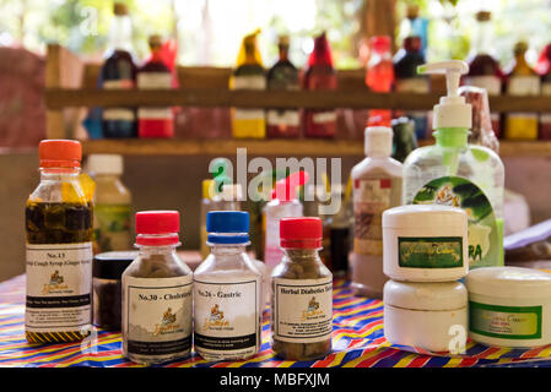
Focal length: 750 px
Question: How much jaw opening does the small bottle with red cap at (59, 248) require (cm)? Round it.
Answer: 5

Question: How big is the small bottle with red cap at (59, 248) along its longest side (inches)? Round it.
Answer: 6

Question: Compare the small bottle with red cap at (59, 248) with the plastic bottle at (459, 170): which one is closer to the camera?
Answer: small bottle with red cap

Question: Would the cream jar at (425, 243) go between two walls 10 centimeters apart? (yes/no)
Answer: yes

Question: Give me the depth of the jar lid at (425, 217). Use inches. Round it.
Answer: 21

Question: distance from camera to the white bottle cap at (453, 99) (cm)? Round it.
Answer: 63

